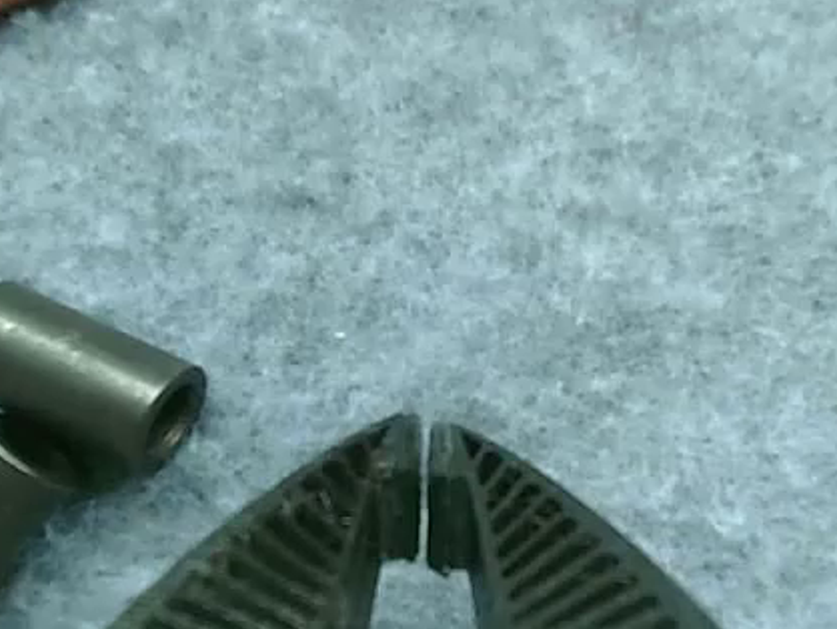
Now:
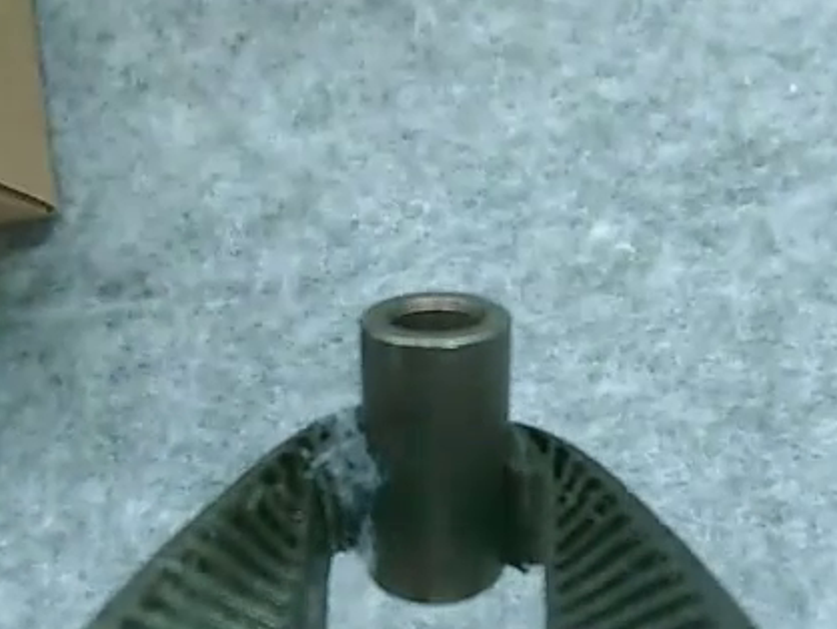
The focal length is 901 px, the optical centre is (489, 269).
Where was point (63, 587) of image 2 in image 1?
[166, 81]
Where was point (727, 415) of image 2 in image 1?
out of view
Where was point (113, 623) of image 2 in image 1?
on the gripper
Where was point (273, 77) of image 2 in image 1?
out of view
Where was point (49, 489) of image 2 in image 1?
out of view
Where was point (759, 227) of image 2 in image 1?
out of view
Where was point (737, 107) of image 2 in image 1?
out of view
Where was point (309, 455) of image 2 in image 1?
on the gripper
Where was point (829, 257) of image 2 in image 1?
out of view
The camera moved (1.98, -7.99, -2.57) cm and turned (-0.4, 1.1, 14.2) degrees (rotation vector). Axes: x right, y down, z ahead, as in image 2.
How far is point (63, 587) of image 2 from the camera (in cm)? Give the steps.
In image 1: (166, 81)
Lens distortion: small
Without the rotation = (166, 81) rotated by (0.4, -1.1, -14.2) degrees = (109, 161)
Parallax in y = 161 − 587 = -426 px
Pixels from centre = 161 − 269 = -108 px
Depth = (focal length × move down − pixels from centre × move ahead) / parallax = (901 × (-7.99) − (-108) × (-2.57)) / (-426) = (-7198.99 − 277.56) / (-426) = -7476.55 / (-426) = 17.6 cm
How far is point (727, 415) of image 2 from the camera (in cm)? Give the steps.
In image 1: out of view, so can't triangulate
Estimated depth ≈ 16.8 cm
